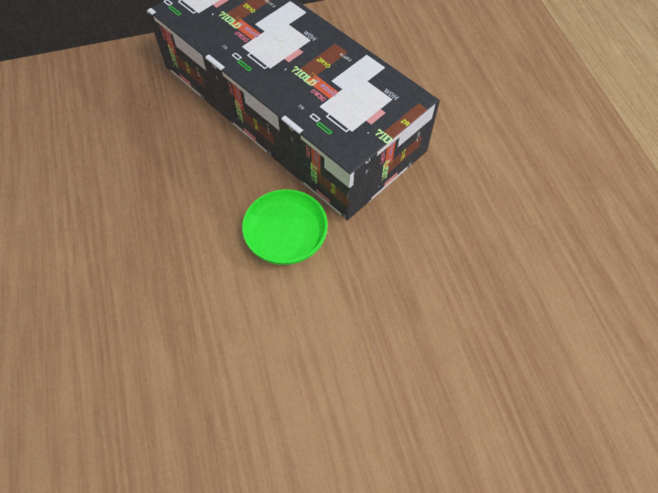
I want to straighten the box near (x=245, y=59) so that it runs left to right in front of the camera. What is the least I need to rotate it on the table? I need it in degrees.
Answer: approx. 45 deg
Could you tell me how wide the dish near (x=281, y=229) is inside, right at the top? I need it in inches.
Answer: approx. 2.2 inches
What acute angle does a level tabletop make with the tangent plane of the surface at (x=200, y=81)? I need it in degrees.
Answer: approx. 90 deg
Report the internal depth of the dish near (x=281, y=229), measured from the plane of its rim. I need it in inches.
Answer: approx. 0.4 inches
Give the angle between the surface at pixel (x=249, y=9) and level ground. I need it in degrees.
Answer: approx. 0 deg
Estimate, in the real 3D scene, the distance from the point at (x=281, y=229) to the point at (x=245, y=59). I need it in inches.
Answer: approx. 5.0 inches
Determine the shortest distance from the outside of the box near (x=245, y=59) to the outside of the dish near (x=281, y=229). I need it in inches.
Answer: approx. 0.3 inches
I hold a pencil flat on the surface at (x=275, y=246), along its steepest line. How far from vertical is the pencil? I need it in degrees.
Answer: approx. 90 deg
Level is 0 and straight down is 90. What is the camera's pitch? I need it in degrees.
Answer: approx. 62 deg
